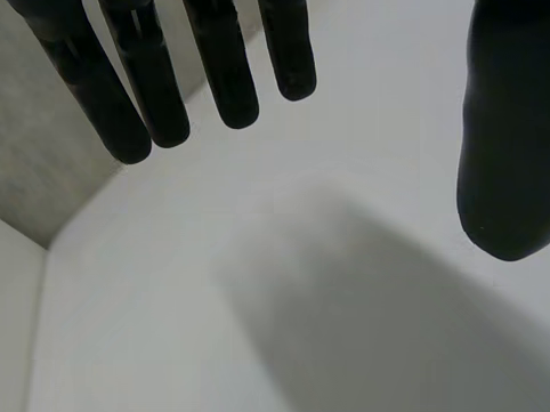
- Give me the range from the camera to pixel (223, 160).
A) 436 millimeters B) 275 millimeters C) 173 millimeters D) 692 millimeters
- A) 436 millimeters
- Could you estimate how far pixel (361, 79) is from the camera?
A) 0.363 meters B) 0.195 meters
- A) 0.363 meters
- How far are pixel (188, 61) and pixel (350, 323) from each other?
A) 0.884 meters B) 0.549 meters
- B) 0.549 meters
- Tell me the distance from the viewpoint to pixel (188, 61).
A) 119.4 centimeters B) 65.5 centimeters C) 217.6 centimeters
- B) 65.5 centimeters
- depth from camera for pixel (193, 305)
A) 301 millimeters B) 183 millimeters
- A) 301 millimeters
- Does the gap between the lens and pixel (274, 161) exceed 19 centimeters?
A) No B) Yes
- B) Yes
